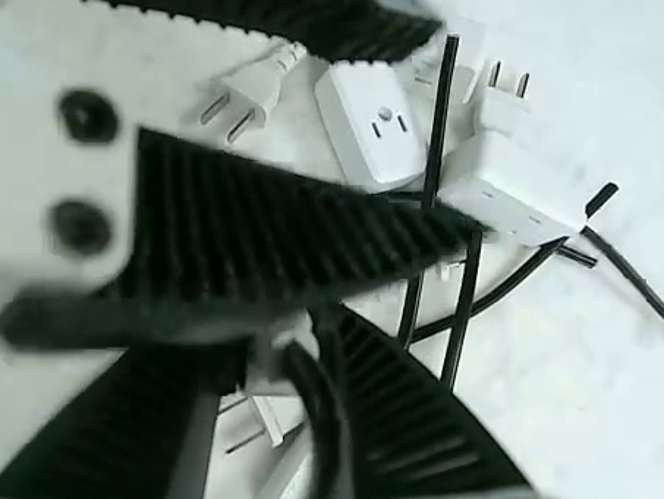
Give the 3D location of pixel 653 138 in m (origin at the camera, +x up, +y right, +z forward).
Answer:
(0.050, 0.142, 0.306)

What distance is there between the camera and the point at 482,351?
0.263 metres

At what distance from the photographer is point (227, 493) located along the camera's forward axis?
22.9 centimetres

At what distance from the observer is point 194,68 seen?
26.7cm

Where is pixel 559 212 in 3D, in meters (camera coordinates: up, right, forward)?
(0.013, 0.080, 0.240)

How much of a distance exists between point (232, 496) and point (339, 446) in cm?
14.9

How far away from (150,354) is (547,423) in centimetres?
19.5

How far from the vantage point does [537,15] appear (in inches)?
12.30

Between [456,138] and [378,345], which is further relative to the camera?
[456,138]

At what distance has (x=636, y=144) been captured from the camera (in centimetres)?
30.4

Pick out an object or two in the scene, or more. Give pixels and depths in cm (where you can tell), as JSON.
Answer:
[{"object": "white two-prong plug", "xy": [254, 90], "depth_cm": 26.0}, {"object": "outlet socket", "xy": [371, 129], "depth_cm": 24.6}, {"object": "black cord", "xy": [324, 468]}]

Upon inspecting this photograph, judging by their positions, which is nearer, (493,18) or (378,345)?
(378,345)

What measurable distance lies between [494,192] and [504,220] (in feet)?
0.067

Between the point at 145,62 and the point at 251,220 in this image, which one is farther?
the point at 145,62

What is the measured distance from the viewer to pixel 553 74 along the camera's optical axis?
1.000ft

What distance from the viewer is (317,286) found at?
0.092 meters

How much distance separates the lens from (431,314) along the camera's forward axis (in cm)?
26.2
